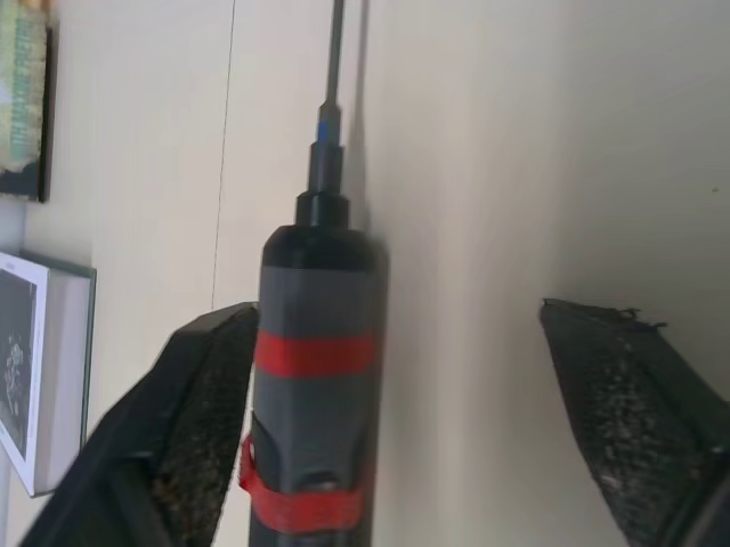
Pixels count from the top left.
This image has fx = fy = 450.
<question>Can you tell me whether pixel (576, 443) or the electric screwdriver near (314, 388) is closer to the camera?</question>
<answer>Pixel (576, 443).</answer>
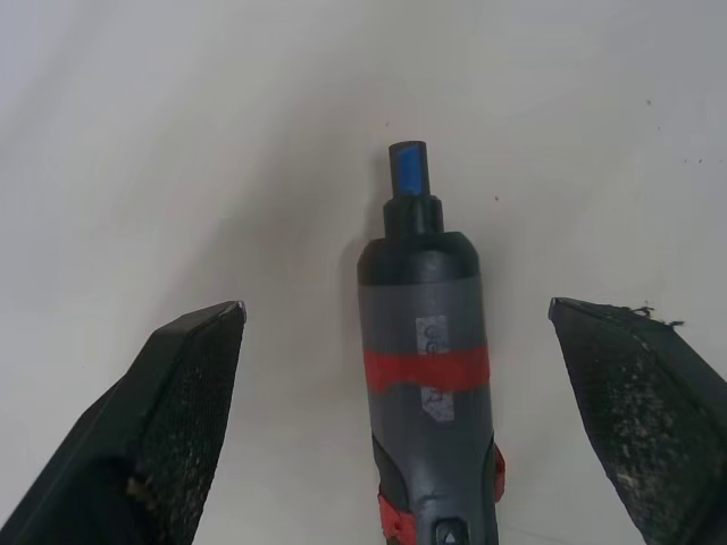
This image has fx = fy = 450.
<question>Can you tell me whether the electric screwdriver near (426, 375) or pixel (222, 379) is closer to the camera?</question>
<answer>Pixel (222, 379).</answer>
